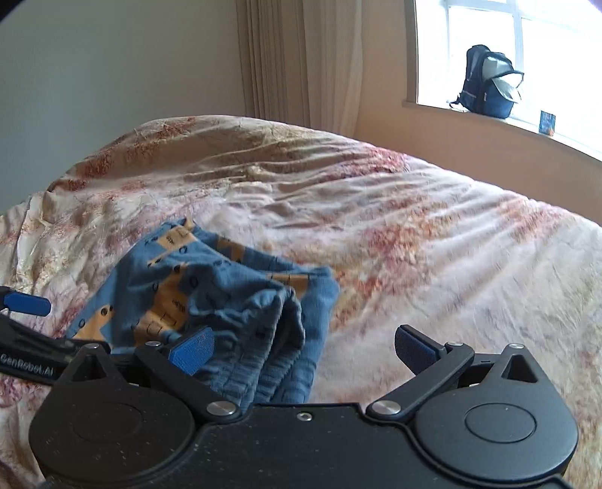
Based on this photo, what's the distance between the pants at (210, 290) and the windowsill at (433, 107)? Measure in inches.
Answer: 61.8 inches
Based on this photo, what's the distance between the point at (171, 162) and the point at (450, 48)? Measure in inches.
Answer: 69.7 inches
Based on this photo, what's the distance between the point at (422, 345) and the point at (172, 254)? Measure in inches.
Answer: 8.6 inches
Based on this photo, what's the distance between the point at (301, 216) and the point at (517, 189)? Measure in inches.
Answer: 55.1 inches
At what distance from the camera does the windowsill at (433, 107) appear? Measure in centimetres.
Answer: 126.3 centimetres
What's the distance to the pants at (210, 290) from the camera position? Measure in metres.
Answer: 0.206 metres
